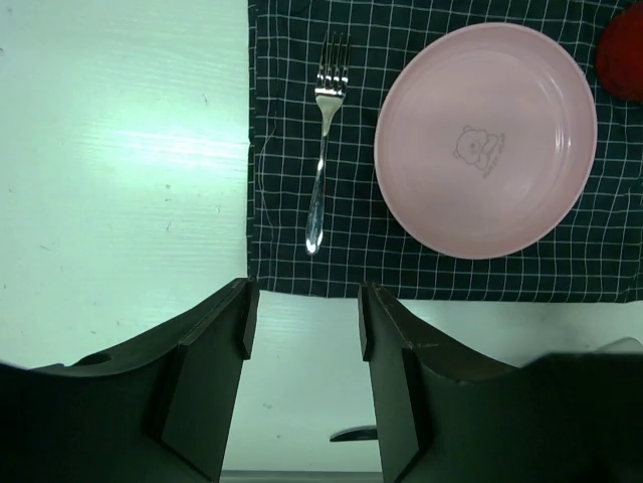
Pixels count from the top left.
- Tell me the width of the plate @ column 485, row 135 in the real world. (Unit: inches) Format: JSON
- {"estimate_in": 7.8}
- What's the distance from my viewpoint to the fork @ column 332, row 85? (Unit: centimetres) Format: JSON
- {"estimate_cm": 33.7}
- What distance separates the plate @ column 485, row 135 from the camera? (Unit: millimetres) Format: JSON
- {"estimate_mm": 361}
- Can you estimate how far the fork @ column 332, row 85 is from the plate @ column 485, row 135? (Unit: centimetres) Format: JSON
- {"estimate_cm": 14.8}
